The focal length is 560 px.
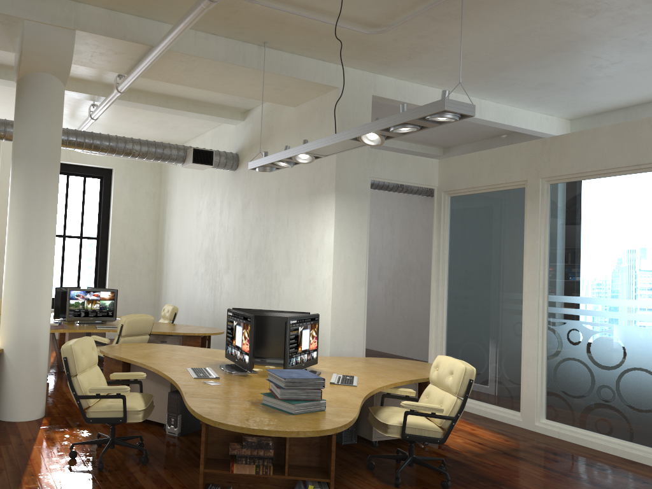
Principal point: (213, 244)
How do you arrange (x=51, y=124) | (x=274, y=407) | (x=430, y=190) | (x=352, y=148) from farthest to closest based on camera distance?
1. (x=430, y=190)
2. (x=51, y=124)
3. (x=352, y=148)
4. (x=274, y=407)

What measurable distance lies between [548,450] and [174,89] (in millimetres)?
6717

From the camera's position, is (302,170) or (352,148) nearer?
(352,148)

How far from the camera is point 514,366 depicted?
688 cm

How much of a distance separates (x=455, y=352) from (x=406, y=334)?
4.80m

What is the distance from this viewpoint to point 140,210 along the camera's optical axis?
13404 millimetres

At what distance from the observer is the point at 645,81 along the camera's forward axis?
7.44 metres

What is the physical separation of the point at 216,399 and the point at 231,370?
3.86 ft

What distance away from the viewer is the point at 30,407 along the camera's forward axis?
19.5ft

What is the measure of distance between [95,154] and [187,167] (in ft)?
10.5

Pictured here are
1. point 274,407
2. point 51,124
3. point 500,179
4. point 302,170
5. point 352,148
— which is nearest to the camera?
point 274,407

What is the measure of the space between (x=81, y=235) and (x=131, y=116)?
3.79 meters

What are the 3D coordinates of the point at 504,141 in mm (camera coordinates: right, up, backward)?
(5390, 1902, -10444)

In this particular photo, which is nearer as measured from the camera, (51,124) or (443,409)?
(443,409)

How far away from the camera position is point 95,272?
43.4 feet

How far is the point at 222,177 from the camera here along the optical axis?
34.4 ft

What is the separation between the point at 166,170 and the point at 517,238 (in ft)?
26.9

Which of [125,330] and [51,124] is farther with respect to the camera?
[125,330]

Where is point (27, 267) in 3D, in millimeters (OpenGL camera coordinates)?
(-1968, -239, -5969)

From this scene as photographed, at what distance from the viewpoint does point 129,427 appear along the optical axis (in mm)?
5876

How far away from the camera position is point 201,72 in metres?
7.05

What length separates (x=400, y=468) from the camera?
459 cm

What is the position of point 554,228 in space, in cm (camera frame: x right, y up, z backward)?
(395, 18, -654)
